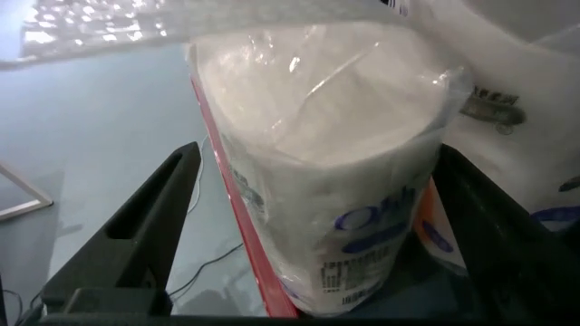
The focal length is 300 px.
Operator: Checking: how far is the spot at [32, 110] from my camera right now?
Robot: About 167.9 cm.
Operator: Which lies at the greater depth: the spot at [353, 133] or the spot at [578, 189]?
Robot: The spot at [578, 189].
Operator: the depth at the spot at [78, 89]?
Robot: About 176.2 cm.
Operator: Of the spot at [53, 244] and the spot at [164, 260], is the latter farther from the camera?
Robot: No.
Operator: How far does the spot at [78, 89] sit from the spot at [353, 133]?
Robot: About 216.8 cm.
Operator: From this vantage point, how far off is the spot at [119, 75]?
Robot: About 181.0 cm.
